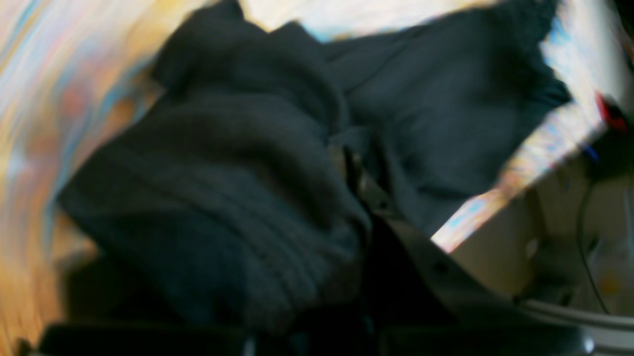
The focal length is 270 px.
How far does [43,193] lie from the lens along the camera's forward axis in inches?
4.20

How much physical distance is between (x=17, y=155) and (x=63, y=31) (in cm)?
5.4

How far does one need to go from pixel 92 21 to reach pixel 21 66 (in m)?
0.033

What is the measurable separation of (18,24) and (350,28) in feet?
0.543

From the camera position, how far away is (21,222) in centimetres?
10.2

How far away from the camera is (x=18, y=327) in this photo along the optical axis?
10.0cm

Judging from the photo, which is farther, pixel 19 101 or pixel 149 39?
pixel 149 39

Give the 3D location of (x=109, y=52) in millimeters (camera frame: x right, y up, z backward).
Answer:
(-94, 57, -118)

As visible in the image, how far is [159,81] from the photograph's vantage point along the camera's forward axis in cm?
11.3

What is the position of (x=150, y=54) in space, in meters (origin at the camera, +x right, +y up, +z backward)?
(-0.076, 0.057, -0.119)

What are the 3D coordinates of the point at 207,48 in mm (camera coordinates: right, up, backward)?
(-48, 56, -112)

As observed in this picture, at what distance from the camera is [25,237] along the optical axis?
10.3cm

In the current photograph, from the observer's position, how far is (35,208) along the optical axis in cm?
10.5

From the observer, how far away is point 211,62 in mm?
112

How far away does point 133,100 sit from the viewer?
12.2cm

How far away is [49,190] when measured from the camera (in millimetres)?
107

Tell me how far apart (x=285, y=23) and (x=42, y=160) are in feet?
0.448
